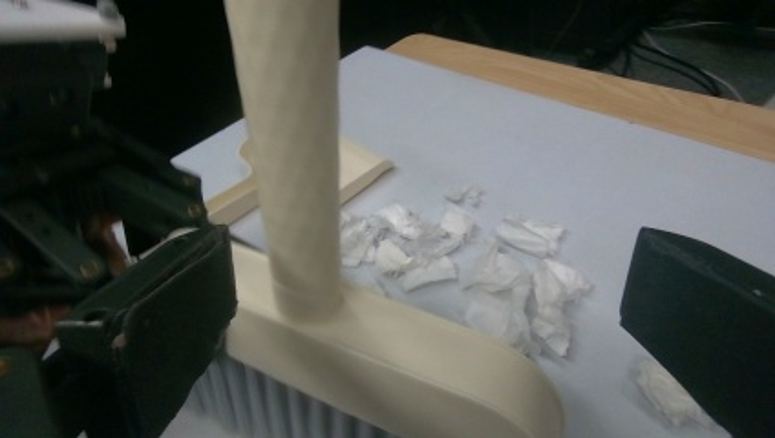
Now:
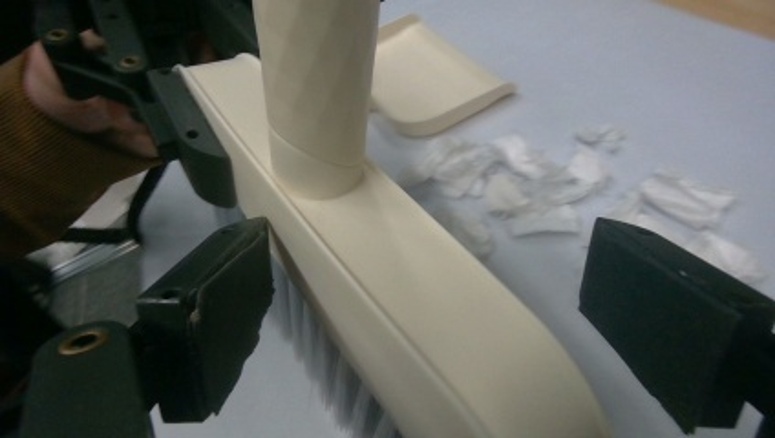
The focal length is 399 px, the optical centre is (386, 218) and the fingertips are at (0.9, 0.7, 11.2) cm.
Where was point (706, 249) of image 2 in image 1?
[547, 273]
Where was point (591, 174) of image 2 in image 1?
[459, 227]
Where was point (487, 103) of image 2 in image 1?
[370, 180]
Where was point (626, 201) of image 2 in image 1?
[487, 245]
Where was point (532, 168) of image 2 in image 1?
[412, 230]
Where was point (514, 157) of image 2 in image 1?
[396, 223]
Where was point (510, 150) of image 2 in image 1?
[393, 217]
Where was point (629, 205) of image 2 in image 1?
[489, 248]
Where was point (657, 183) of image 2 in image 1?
[507, 226]
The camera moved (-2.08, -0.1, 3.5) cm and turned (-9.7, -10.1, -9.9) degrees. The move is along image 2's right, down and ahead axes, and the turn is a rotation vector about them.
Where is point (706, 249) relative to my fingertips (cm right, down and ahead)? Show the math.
Same point in image 1: (547, 273)
Lens distortion: small
With the camera's turn undone = (547, 273) rotated by (9.7, 10.1, 9.9) degrees = (625, 242)
Shift in x = 625 - 706 = -81 px
Pixels from centre = 625 - 386 = 239 px
Depth = (focal length * move right - pixels from centre * move ahead) / shift = (399 * (-2.08) - 239 * 3.5) / (-81) = (-829.92 - 836.5) / (-81) = -1666.42 / (-81) = 20.6 cm
Right of the camera ~ 16.7 cm
Down from the camera ~ 1.6 cm
From the fingertips = (right, down, depth) - fingertips = (16.7, 1.6, 20.6) - (0.9, 0.7, 11.2) = (15.8, 0.9, 9.4) cm
Would the fingertips close on that exact spot? no
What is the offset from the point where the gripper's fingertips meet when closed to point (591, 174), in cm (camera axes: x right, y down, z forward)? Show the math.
Same point in image 1: (459, 227)
Lens distortion: small
With the camera's turn undone = (459, 227) rotated by (9.7, 10.1, 9.9) degrees = (539, 178)
Shift in x = 539 - 591 = -52 px
Pixels from centre = 539 - 386 = 153 px
Depth = (focal length * move right - pixels from centre * move ahead) / shift = (399 * (-2.08) - 153 * 3.5) / (-52) = (-829.92 - 535.5) / (-52) = -1365.42 / (-52) = 26.3 cm
Right of the camera = (x - centre x) * depth / focal length = (591 - 386) * 26.3 / 399 = 13.5 cm
Down from the camera = (y - centre y) * depth / focal length = (174 - 218) * 26.3 / 399 = -2.9 cm
From the fingertips = (right, down, depth) - fingertips = (13.5, -2.9, 26.3) - (0.9, 0.7, 11.2) = (12.6, -3.6, 15.1) cm
Would the fingertips close on that exact spot? no
